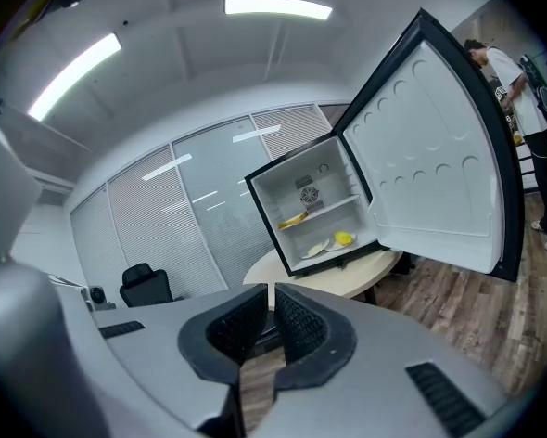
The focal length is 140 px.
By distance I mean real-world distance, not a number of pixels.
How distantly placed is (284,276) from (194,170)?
1.543 meters

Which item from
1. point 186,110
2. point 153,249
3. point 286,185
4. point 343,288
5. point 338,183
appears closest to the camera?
point 343,288

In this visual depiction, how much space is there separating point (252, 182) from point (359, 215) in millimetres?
500

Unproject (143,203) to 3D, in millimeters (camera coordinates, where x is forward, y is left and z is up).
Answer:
(1316, 1575, 178)

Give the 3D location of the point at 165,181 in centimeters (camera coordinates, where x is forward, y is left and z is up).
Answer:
(139.3, 129.3, 44.6)

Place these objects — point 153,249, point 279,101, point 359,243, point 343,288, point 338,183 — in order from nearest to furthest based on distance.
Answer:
1. point 343,288
2. point 359,243
3. point 338,183
4. point 153,249
5. point 279,101

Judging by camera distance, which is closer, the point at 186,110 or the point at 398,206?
the point at 398,206

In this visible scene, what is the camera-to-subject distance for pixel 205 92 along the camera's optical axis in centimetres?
153.0

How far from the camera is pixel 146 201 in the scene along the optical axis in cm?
132.8

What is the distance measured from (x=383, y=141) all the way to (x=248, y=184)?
1.565ft

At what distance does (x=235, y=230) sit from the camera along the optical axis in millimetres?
1499

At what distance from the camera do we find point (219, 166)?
152.6 cm

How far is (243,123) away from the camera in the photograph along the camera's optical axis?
162.0 cm

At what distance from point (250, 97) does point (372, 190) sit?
221.6 centimetres

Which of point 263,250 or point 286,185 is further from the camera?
point 263,250

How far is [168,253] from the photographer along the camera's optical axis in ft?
4.394

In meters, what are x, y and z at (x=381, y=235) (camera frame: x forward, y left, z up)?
(0.372, -0.335, -0.052)

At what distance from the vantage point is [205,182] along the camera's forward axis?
58.39 inches

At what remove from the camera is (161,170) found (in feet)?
4.564

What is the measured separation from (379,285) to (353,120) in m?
1.382

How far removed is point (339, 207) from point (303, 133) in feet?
5.269

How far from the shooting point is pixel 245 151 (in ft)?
5.239

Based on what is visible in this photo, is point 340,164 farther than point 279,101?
No
